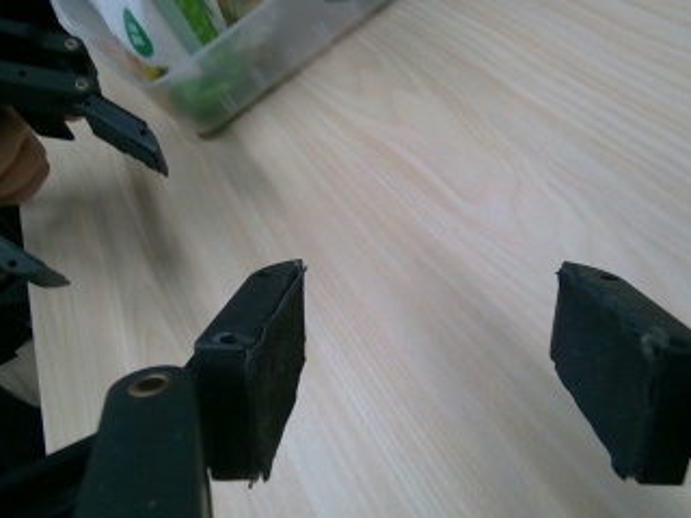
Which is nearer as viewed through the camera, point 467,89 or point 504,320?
point 504,320

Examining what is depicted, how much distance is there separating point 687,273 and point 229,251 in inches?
8.16

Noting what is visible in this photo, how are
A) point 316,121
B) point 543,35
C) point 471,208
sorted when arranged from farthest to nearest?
point 316,121
point 543,35
point 471,208

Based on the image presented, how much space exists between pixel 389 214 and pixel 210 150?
14.7 cm

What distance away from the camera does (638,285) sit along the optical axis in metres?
0.160

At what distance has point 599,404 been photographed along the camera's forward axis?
0.080 m

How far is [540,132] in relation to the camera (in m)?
0.212

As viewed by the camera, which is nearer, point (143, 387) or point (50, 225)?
point (143, 387)

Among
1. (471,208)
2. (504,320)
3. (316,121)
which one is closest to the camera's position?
(504,320)

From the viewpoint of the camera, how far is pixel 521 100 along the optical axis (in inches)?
8.90

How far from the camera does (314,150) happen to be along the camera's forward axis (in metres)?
0.270

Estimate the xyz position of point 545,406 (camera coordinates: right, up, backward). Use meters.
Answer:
(0.068, -0.050, -0.154)

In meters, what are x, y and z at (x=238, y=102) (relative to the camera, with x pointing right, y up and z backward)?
(-0.068, 0.100, -0.307)

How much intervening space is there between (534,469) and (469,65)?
0.672 feet

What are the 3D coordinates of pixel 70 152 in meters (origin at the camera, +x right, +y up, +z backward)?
(-0.214, 0.084, -0.385)

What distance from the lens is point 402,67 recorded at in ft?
0.904

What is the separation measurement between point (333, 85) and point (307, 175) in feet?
0.235

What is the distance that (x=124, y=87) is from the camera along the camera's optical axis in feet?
1.334

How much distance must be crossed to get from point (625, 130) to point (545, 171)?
3.8 cm

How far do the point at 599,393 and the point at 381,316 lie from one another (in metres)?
0.121

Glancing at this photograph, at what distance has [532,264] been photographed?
18.1cm

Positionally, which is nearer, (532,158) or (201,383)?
(201,383)

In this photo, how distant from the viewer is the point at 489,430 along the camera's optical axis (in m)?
0.158
